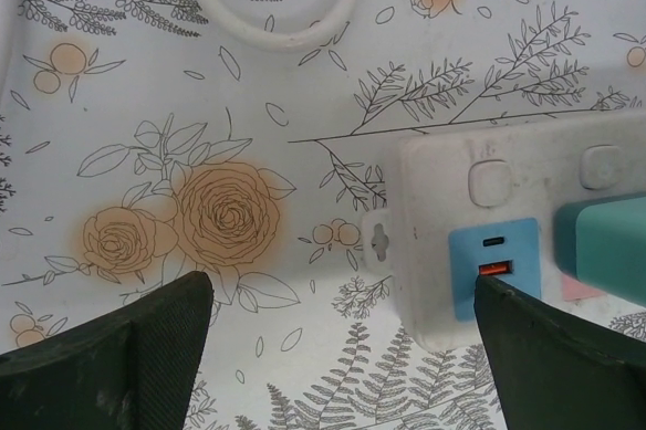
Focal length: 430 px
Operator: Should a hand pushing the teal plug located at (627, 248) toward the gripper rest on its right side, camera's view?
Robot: Yes
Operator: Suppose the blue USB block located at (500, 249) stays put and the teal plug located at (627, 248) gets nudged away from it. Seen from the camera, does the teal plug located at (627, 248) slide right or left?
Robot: Right
